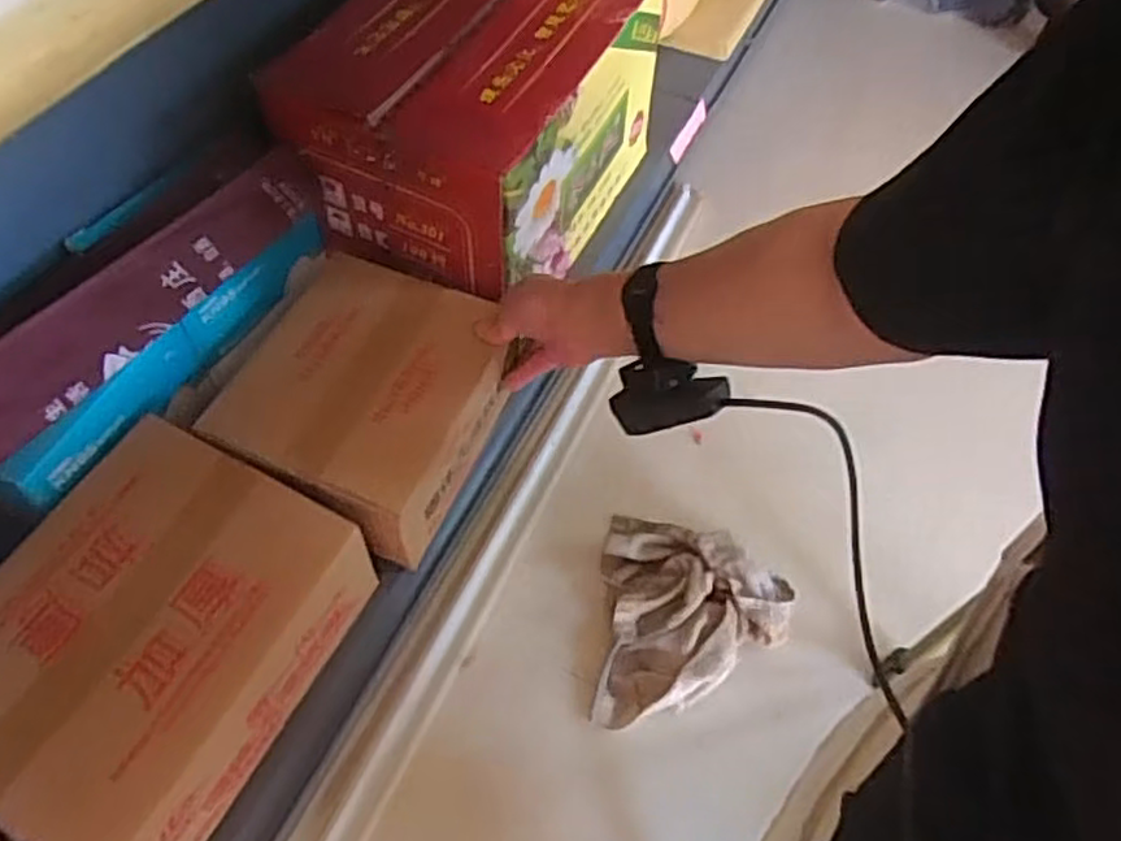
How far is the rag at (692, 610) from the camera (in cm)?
73.3
